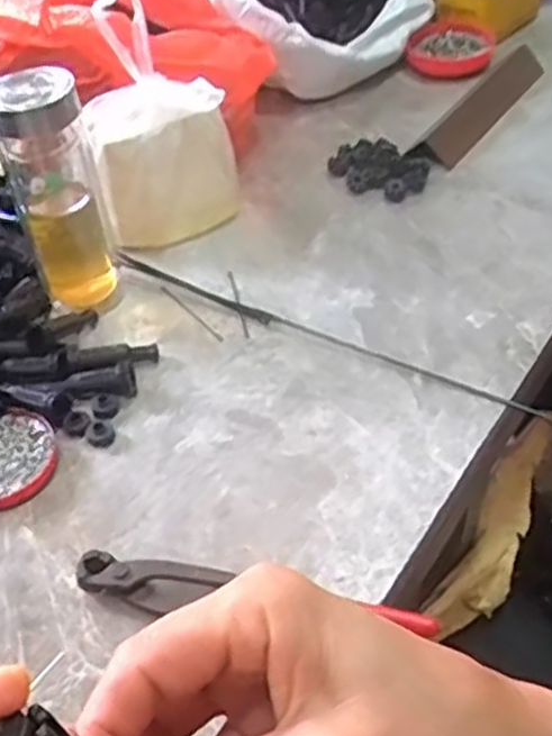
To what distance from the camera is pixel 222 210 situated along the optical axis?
75.3 cm

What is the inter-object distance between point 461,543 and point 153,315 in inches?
11.79

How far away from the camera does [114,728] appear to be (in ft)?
0.69

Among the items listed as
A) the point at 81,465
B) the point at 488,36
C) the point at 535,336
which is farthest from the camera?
the point at 488,36

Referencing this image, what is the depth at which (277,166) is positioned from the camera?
0.82 meters

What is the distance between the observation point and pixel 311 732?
209 millimetres

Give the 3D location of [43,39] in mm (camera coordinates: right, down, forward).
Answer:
(-195, -273, 713)

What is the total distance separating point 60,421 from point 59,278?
0.434 ft

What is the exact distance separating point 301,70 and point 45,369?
435mm

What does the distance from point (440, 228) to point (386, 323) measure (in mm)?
129

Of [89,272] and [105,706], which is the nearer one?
[105,706]

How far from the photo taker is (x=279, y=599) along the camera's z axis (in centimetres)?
22.4

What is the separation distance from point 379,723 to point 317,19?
84.3 centimetres

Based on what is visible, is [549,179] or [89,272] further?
[549,179]

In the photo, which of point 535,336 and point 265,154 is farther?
point 265,154

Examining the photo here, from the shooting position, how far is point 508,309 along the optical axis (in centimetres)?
63.6

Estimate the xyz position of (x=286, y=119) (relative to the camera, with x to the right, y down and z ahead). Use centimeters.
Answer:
(0.9, -25.0, 87.2)

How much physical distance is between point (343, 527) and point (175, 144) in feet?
1.18

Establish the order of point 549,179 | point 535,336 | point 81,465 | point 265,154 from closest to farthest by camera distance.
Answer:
point 81,465 → point 535,336 → point 549,179 → point 265,154

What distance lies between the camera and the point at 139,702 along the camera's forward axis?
21.3cm

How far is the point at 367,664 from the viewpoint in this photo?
0.22 metres

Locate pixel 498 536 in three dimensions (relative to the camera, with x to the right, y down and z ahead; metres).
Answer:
(0.180, 0.137, 0.682)

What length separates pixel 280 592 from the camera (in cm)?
22.6
